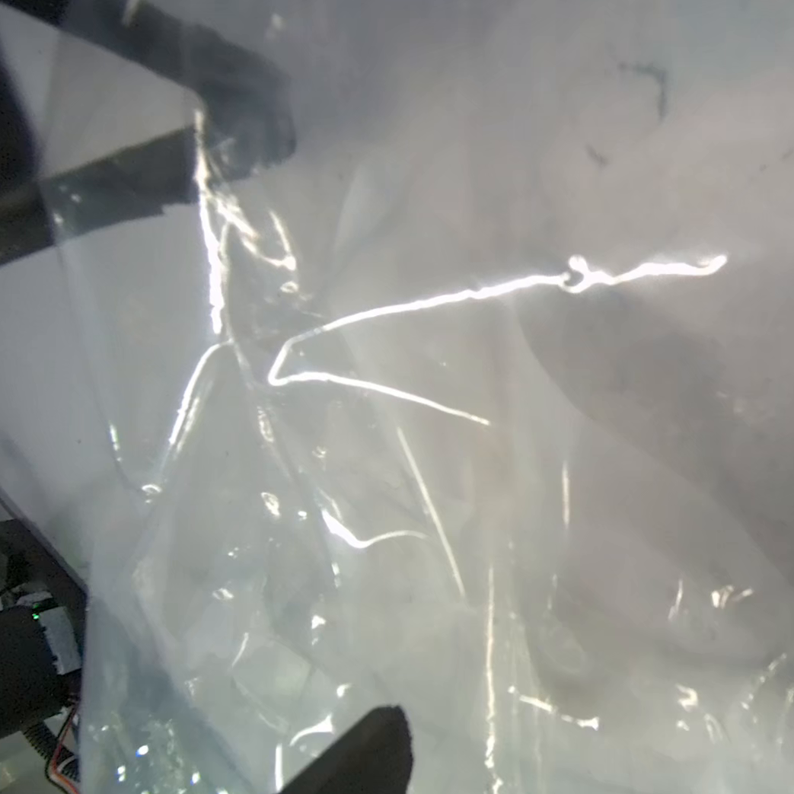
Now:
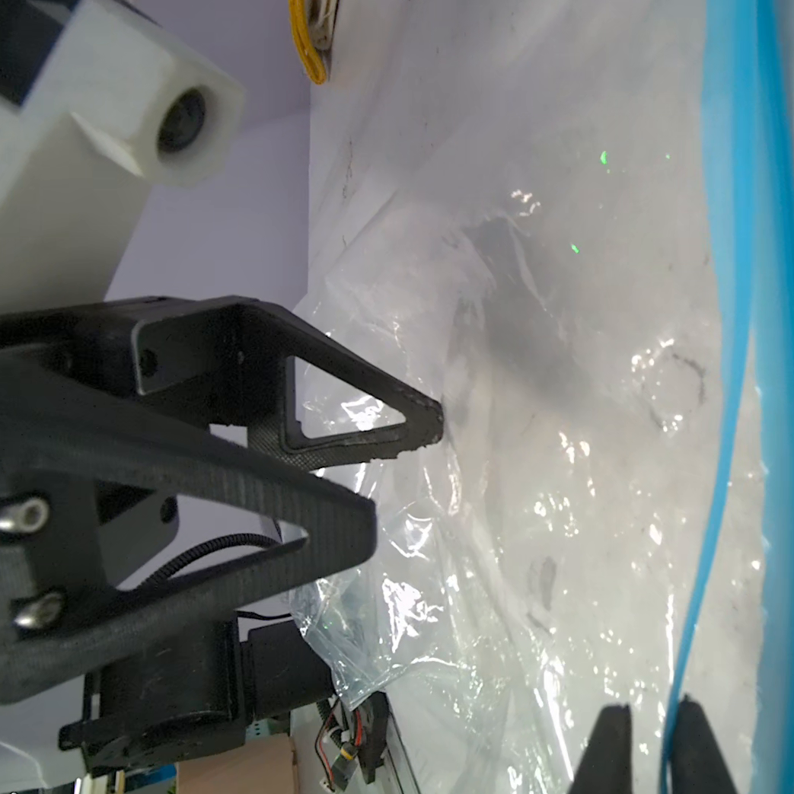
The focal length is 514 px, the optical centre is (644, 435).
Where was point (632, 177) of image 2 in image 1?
out of view
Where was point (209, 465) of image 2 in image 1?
moved
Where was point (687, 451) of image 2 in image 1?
[646, 180]
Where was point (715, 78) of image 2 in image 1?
out of view
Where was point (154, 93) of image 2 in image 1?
out of view
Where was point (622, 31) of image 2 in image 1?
out of view
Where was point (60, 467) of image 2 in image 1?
out of view
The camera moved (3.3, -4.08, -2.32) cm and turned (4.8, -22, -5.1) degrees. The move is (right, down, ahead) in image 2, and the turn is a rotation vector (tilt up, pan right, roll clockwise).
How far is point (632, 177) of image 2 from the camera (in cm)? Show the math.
Match in image 1: out of view, so can't triangulate
Depth by eye: about 13.1 cm
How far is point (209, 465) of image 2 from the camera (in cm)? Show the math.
Match in image 1: it moved, so can't triangulate
Depth by eye: about 11.2 cm
